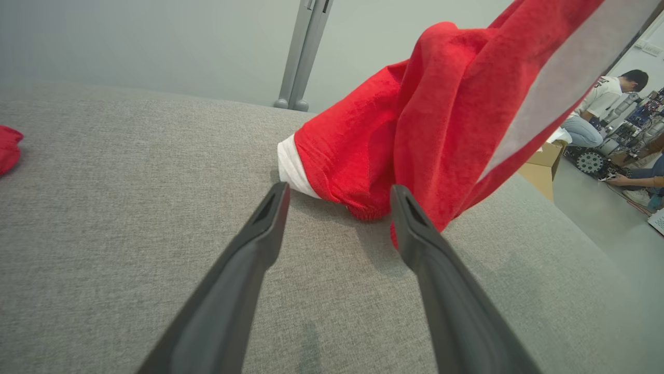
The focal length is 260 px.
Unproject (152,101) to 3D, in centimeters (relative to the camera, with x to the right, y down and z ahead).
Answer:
(-19.0, -8.4, 26.5)

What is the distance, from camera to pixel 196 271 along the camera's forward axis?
155 millimetres

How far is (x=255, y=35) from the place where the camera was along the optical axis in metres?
0.519

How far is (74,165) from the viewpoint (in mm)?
176

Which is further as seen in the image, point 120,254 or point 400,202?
point 120,254

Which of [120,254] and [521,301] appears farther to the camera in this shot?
[521,301]

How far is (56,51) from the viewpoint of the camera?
37.6 centimetres

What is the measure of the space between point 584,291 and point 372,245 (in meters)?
0.305

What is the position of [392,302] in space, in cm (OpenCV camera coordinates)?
(4.7, 9.2, 19.0)

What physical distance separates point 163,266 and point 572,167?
9.496 feet

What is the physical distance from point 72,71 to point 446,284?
0.618 metres

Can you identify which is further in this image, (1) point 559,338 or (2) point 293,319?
(1) point 559,338

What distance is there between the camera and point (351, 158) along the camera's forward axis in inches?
8.55

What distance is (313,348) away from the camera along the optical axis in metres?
0.149

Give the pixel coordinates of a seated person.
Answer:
(602, 108)

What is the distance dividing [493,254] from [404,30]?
1.891 ft

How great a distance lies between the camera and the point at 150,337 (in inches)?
4.93

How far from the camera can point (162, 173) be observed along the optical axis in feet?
0.651

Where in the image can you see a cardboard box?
[539, 160]
